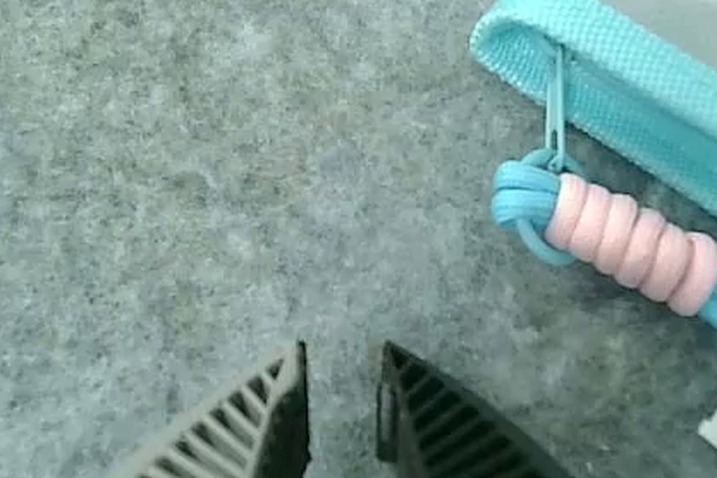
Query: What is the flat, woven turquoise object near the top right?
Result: It is a fabric strap or a pouch edge made of woven material.
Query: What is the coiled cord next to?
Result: The coiled cord is next to a turquoise woven strap.
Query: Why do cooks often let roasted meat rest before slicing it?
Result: Resting helps the meat hold on to its juices when it is cut.
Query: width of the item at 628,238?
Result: Approximately 1.4cm
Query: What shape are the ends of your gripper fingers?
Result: Pointed and tapered
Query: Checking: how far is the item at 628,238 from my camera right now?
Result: Approximately 13.9cm
